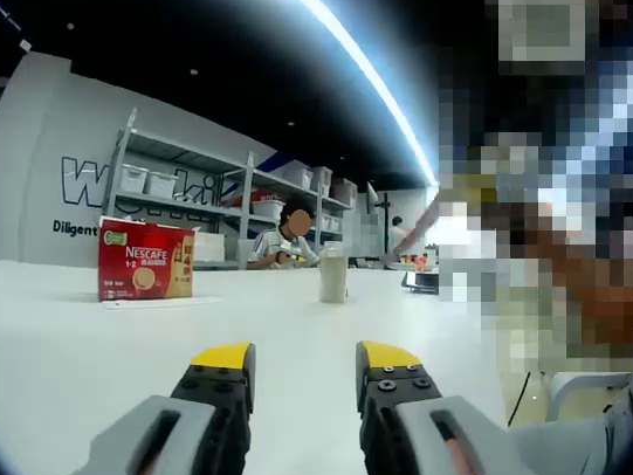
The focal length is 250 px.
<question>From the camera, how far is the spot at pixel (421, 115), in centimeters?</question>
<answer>The camera is 288.4 centimeters from the spot at pixel (421, 115).</answer>
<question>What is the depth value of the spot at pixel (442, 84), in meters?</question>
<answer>I'd estimate 2.180 meters.</answer>
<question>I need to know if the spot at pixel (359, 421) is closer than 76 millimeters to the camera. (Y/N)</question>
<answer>N</answer>
